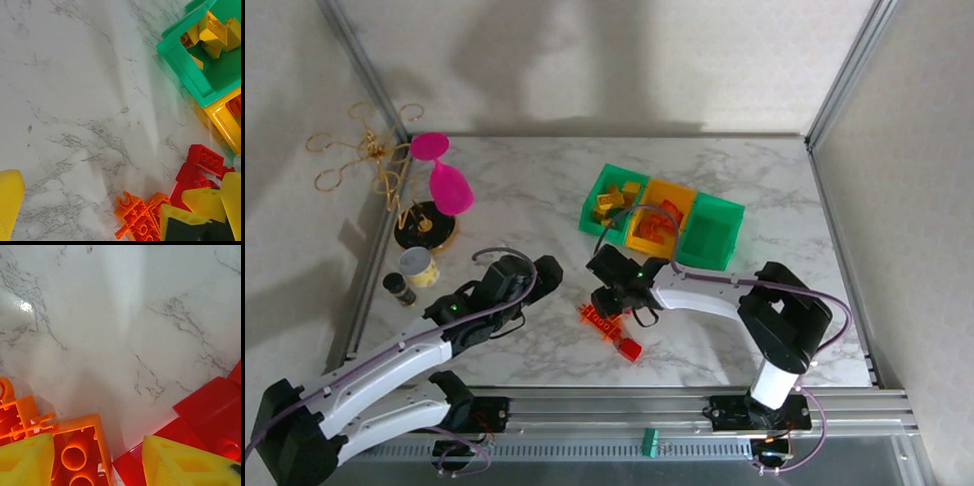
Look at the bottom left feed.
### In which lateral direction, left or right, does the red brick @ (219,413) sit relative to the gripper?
right

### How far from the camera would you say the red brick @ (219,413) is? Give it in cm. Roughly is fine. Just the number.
10

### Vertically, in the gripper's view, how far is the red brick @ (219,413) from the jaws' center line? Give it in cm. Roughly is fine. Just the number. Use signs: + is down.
-1

